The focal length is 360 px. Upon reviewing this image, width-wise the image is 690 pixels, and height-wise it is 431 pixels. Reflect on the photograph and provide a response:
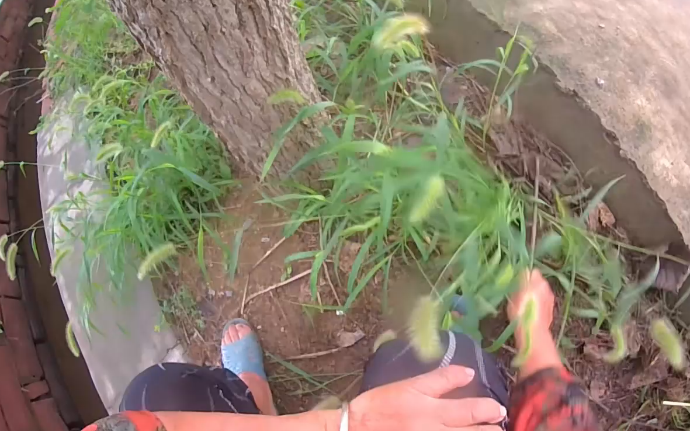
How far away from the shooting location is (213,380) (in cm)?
34.9

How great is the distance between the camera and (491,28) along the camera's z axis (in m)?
0.592

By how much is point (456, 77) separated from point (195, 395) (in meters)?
0.711

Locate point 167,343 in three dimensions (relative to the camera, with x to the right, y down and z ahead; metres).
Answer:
(-0.413, 0.266, 0.705)

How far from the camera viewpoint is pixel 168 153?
63.2 cm

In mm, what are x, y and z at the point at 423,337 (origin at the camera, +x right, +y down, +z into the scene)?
(52, 82, 228)

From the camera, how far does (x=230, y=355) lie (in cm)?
65.4

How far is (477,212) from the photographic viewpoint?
0.497m

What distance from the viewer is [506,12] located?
0.557 m

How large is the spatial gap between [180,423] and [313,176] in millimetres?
481

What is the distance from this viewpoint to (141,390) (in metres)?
0.280

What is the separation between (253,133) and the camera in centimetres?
46.1

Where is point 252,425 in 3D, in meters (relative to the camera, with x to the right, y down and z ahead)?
(-0.071, 0.142, 0.215)

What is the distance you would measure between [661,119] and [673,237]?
22.5 centimetres

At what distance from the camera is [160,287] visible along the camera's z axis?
75.8 centimetres
